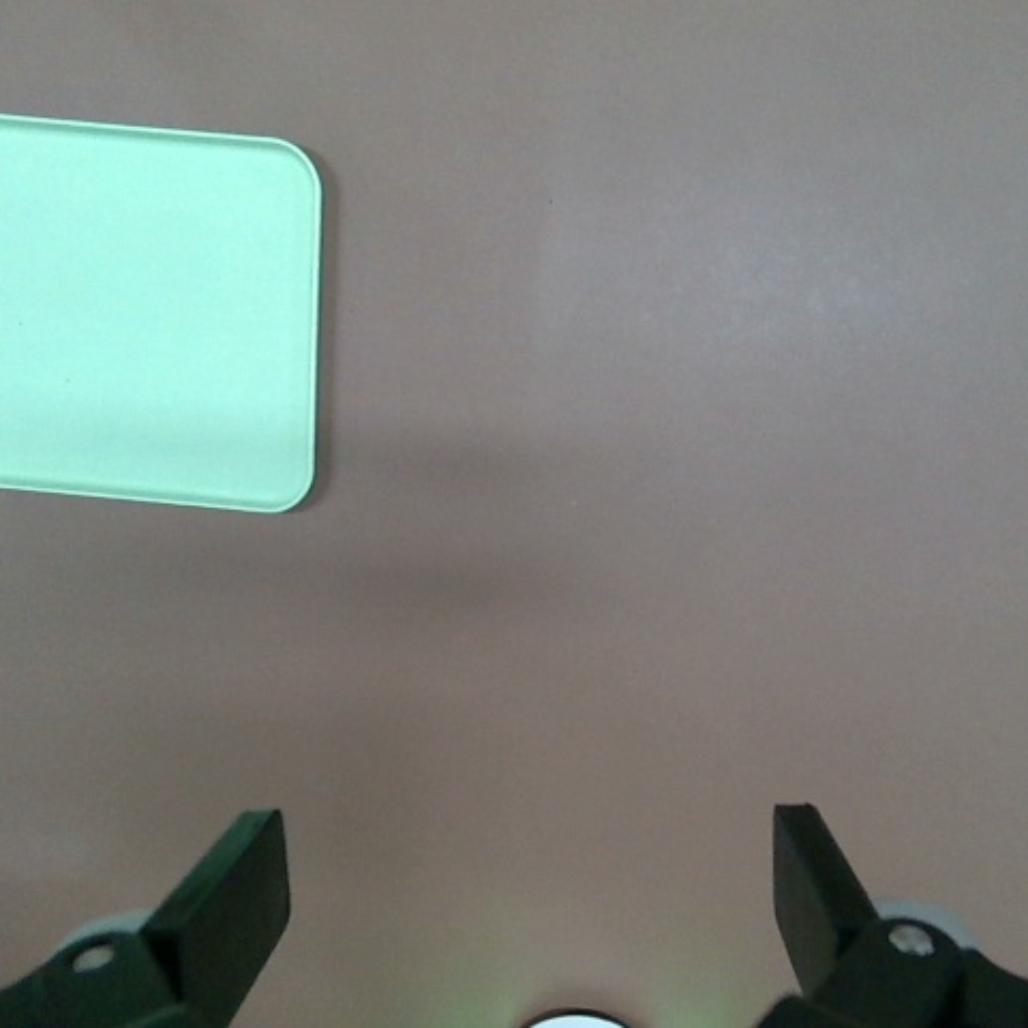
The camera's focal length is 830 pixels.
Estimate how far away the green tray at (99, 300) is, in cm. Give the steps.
Real size ≈ 26.8 cm
Edges: (87, 494), (119, 128)
Size in pixels = √((119 − 87)² + (494 − 128)²) = 367 px
Depth = focal length × real size / size in pixels = 830 × 26.8 / 367 = 60.6 cm
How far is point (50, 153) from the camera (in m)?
0.584
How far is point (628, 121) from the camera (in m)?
0.567
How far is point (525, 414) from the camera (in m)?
0.609
